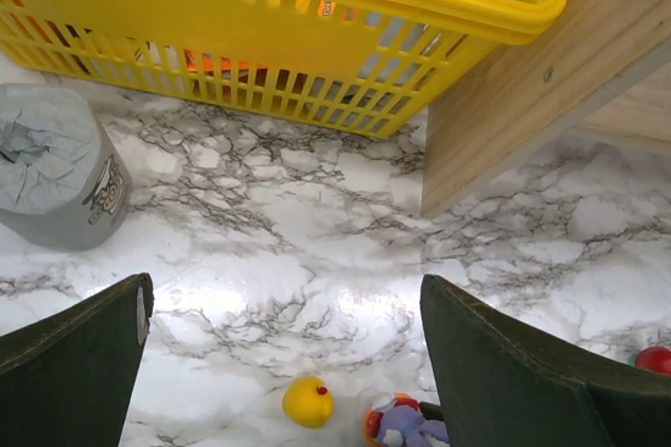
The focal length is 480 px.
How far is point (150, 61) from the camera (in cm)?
40.6
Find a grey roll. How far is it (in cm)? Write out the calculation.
Pixel: (33, 166)
Endpoints: (5, 225), (84, 99)
Size in the image = sqrt((84 - 5)**2 + (225 - 99)**2) = 149 px
Real size ~ 11.0 cm
Depth = focal length * real size / size in the image = 480 * 11.0 / 149 = 35.4 cm
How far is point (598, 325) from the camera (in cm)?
48.9
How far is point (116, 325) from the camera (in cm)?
12.4
